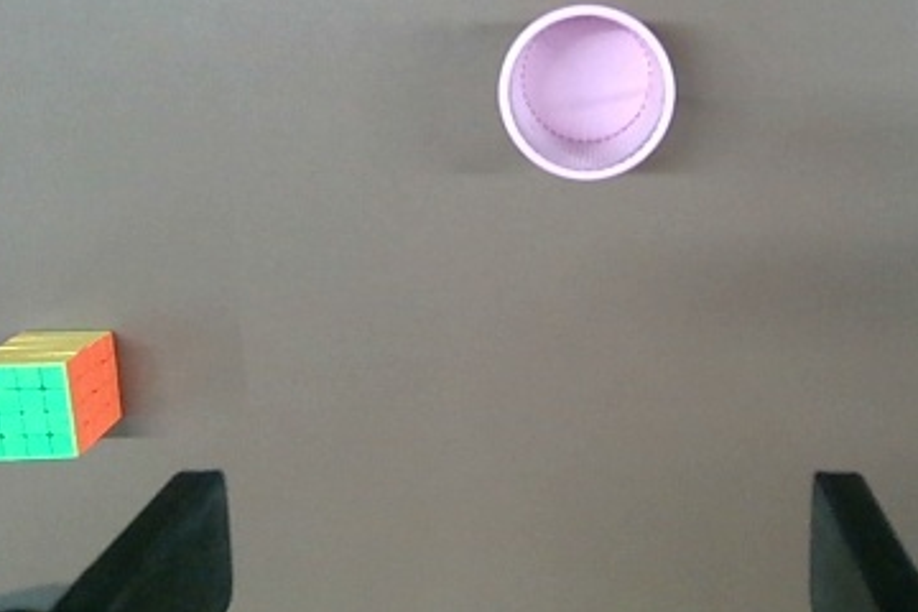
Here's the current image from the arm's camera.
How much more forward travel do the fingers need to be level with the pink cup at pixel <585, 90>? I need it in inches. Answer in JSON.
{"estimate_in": 17}
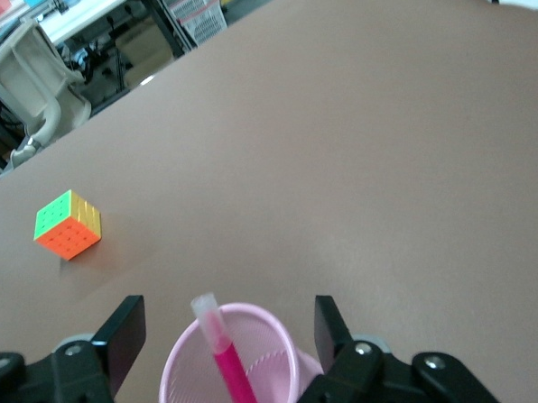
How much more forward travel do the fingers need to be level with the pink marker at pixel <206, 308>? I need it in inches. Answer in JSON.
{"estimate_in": 2}
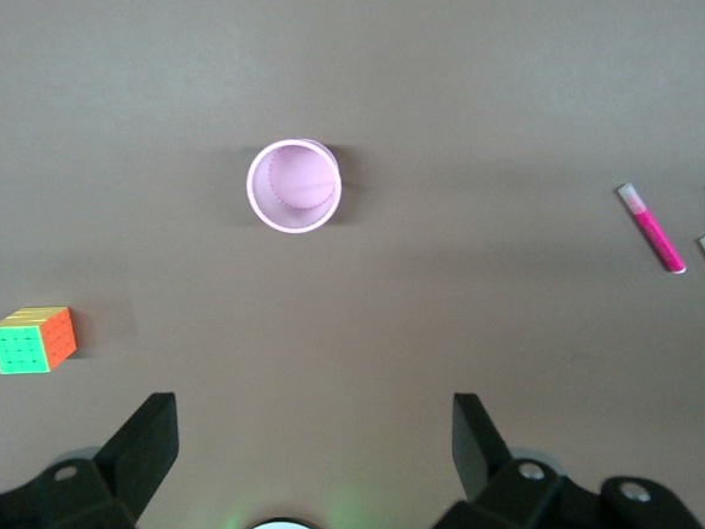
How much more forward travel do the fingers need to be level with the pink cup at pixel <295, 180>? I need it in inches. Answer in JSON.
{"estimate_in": 15}
